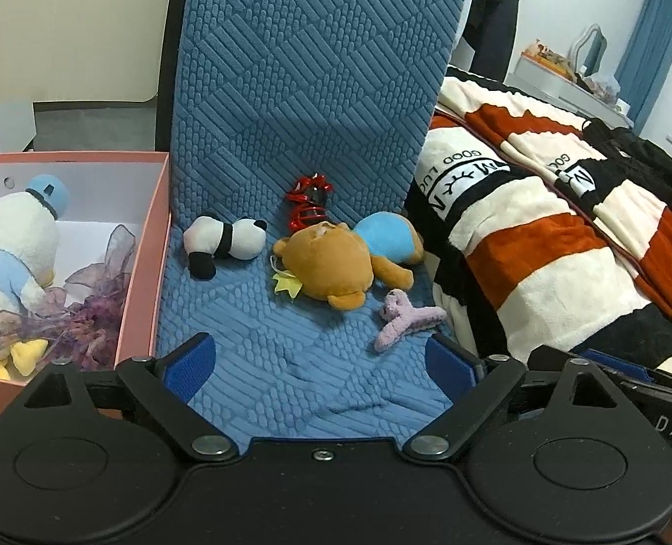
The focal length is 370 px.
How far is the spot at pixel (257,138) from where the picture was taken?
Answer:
47.4 cm
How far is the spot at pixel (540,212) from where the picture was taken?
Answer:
47.2 cm
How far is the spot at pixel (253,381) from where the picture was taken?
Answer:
38.0 cm
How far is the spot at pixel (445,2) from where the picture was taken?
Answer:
40.4 cm
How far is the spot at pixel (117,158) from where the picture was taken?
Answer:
41.6 cm
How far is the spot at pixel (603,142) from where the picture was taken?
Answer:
83.7 cm
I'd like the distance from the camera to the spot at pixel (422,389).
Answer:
41.8 cm
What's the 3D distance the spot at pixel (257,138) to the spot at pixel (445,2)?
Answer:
33.8 cm
